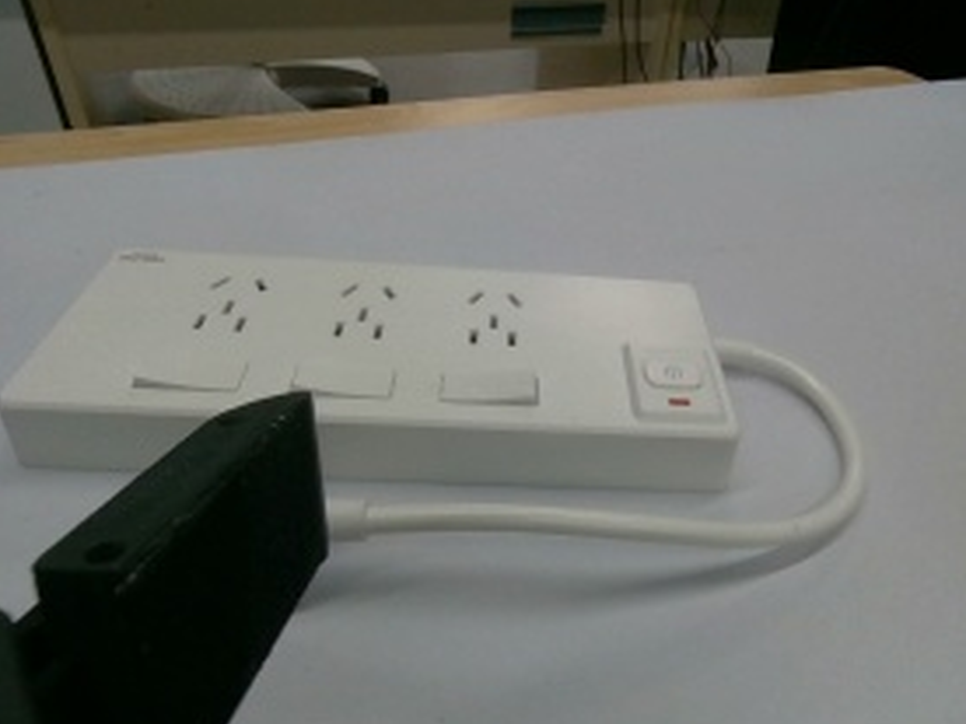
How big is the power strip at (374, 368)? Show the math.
Actual size ≈ 21.1 cm
Opposite edges: (31, 355), (723, 382)
Size in the image = √((723 - 31)² + (382 - 355)²) = 693 px
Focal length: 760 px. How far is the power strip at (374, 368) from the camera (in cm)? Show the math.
Distance from the camera = focal length · actual size / size in the image = 760 · 21.1 / 693 = 23.1 cm
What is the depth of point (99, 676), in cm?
6.1
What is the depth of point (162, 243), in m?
0.323
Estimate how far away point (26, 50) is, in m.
1.177
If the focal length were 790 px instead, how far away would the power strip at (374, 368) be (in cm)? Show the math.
Distance from the camera = focal length · actual size / size in the image = 790 · 21.1 / 693 = 24.1 cm
